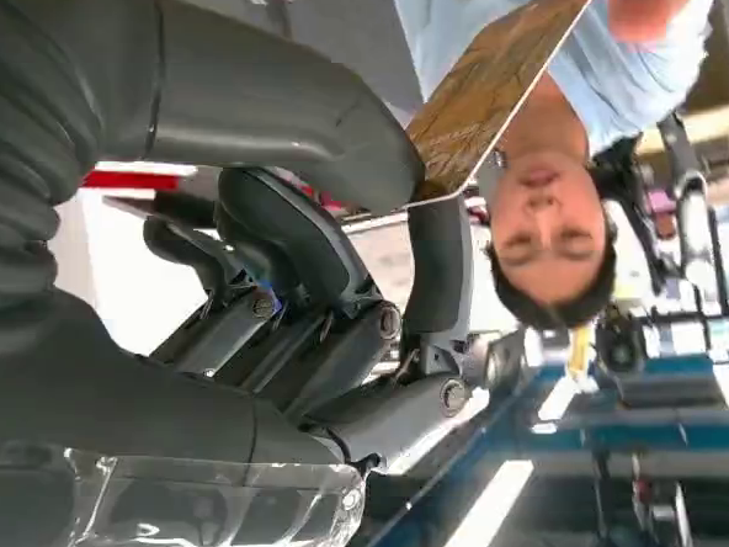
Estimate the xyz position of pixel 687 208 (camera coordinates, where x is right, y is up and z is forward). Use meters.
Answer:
(1.097, 0.221, 1.702)

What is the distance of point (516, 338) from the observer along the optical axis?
539.1cm

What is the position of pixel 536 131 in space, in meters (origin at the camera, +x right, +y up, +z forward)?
(0.218, 0.180, 0.658)

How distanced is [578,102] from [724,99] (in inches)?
76.76

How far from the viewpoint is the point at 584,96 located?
25.88 inches

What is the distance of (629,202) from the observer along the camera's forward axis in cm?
171.4

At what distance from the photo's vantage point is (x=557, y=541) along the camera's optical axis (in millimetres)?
2807

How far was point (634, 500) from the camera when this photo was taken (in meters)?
1.791

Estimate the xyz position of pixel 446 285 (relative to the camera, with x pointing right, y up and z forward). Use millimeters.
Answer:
(20, -3, 130)

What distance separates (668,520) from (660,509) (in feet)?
0.133

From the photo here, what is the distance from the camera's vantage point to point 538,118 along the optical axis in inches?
25.96

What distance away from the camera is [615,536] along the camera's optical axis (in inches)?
71.43

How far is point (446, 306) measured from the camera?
13.0cm

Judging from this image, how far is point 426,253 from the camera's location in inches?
5.18
